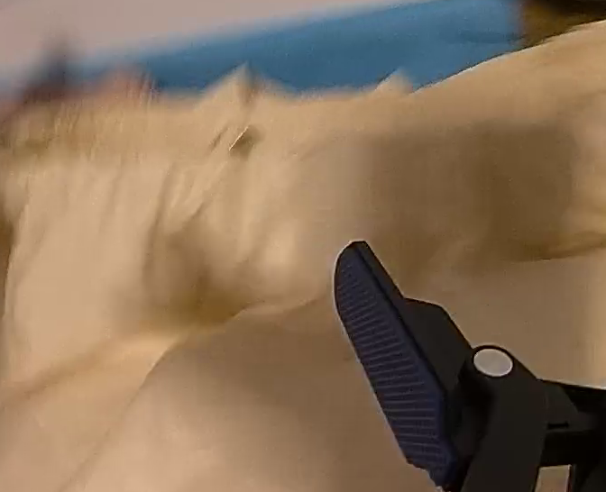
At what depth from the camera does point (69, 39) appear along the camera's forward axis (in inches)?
17.83

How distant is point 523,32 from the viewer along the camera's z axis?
0.937 feet

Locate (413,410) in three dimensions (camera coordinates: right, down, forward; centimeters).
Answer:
(1.8, 2.6, 8.4)

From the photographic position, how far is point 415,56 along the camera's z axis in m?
0.35

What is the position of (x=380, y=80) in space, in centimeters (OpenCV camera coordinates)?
(5.4, -10.7, 36.2)

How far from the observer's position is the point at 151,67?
427mm

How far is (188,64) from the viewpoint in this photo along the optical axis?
41.3 centimetres

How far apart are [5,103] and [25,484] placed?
433 mm

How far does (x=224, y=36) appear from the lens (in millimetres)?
393

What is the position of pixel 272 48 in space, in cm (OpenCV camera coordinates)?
(-1.9, -13.9, 37.9)

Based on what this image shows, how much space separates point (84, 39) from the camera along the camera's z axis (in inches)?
17.63

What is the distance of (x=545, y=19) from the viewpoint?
0.26 m

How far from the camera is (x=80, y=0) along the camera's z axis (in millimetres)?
411
